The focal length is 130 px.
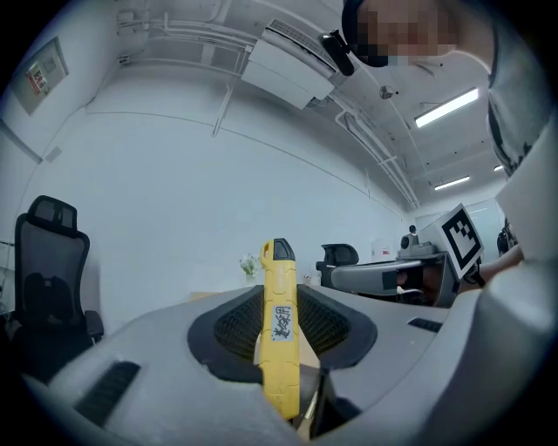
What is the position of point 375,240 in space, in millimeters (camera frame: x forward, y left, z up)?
(1853, -1583, -322)

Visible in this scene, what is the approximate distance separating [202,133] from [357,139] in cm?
209.3

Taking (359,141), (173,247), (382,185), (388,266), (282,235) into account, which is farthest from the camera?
(382,185)

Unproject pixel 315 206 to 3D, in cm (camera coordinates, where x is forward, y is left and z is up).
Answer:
(141.9, -40.9, 15.8)

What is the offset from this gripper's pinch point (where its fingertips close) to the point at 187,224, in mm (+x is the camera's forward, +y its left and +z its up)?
(712, 641, 31)

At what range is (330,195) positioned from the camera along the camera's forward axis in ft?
5.23

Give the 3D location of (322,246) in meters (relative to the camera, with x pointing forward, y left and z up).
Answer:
(1.082, -0.376, -0.213)

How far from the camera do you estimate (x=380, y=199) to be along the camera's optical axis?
2.43 m

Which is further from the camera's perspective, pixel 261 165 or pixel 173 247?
pixel 261 165

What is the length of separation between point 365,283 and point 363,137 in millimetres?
2383

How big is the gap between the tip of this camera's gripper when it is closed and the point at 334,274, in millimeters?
68

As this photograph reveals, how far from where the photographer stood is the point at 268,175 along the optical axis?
1.21m

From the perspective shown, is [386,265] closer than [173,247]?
Yes

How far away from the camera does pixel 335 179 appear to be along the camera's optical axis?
1.72 meters

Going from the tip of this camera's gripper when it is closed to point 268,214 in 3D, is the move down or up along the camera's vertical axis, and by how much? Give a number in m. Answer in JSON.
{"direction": "up", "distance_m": 0.110}

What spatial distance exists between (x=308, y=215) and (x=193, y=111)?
5.228ft

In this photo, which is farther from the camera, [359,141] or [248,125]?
[359,141]

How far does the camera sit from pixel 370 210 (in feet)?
6.88

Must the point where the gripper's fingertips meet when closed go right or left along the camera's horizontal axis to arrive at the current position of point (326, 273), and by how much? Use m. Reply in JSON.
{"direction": "right", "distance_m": 0.389}

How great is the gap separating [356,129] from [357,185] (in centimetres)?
89.6

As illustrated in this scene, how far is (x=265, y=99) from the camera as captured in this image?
1.40 metres

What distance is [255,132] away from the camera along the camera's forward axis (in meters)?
1.23

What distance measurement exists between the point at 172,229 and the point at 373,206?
2.94m

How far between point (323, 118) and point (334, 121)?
0.687 feet

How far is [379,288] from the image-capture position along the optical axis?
0.11m

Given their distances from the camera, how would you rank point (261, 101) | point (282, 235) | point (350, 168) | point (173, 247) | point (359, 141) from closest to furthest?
point (173, 247) → point (282, 235) → point (261, 101) → point (359, 141) → point (350, 168)

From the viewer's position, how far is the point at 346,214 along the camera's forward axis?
5.536 feet
